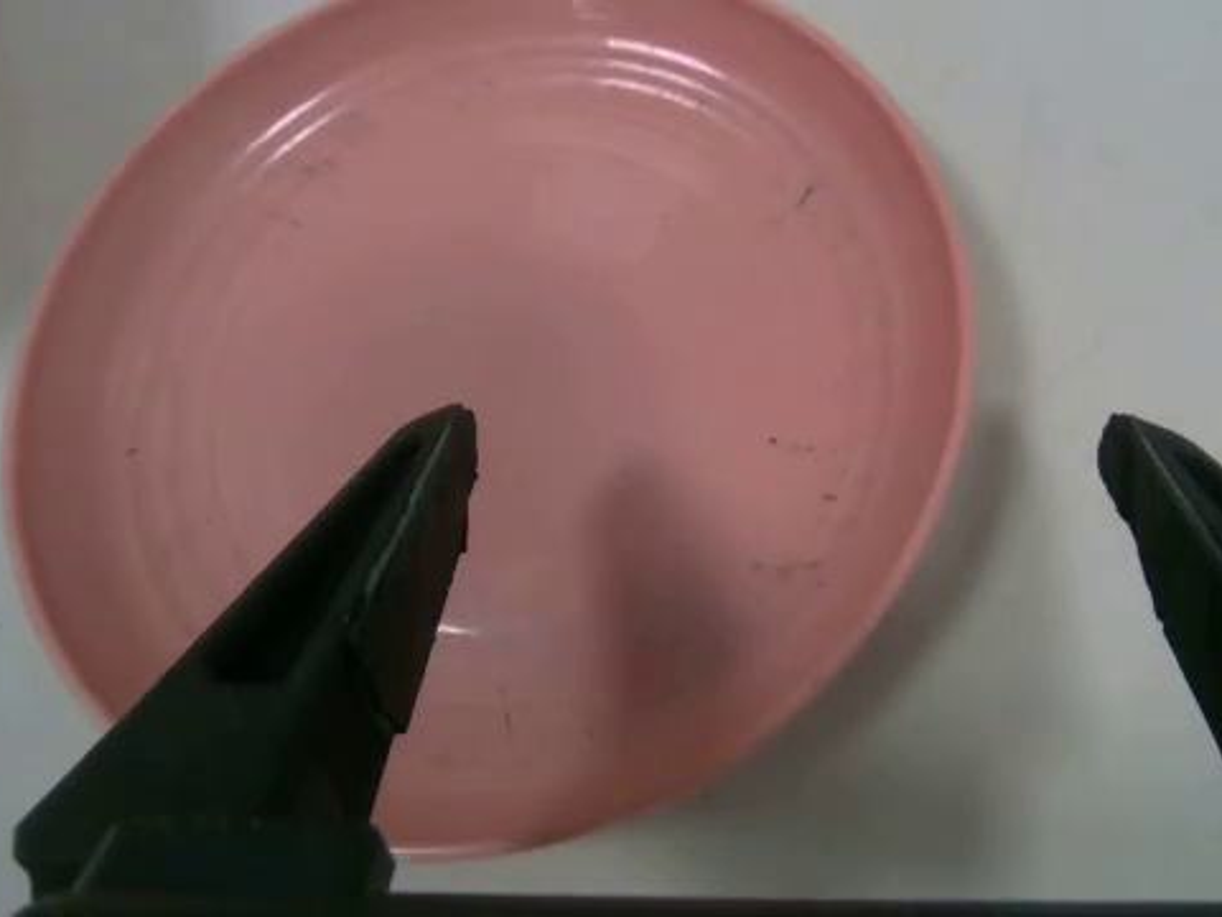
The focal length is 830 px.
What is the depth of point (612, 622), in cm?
16.7
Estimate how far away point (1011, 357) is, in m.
0.18
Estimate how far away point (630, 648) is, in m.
0.16
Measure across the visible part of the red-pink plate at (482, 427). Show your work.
True span ≈ 19.6 cm
Opposite edges: (11, 427), (961, 427)
Span in pixels = 961 − 11 = 950 px
